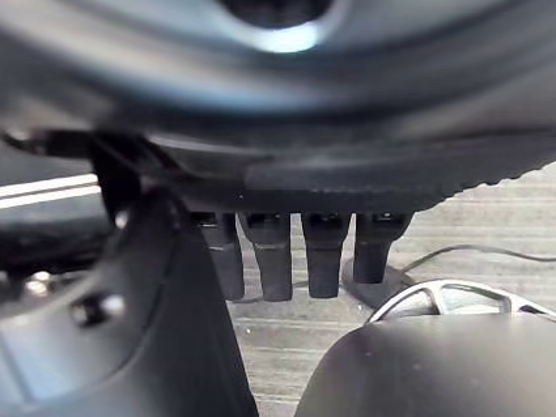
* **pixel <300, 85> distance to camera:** 5.7 cm
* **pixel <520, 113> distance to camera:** 6.1 cm
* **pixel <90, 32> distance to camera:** 5.2 cm
